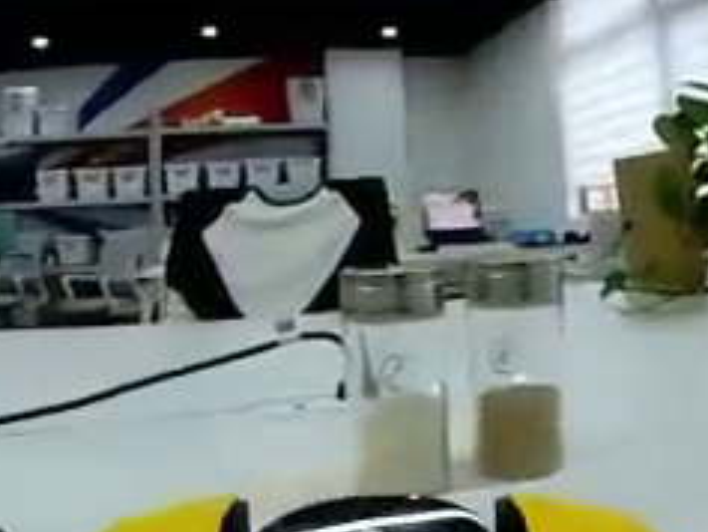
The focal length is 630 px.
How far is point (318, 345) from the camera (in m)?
0.784
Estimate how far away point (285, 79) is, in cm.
543.1
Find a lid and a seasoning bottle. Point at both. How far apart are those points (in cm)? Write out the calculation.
Lid: pixel (368, 291), depth ≈ 30.7 cm
Seasoning bottle: pixel (515, 291), depth ≈ 32.4 cm
Offset in the image plane ≈ 7.7 cm
Depth offset = 32.4 - 30.7 = 1.7 cm
Straight-line distance = sqrt(offset in the image plane^2 + depth offset^2) = sqrt(7.7^2 + 1.7^2) = 7.9 cm
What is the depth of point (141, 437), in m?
0.418
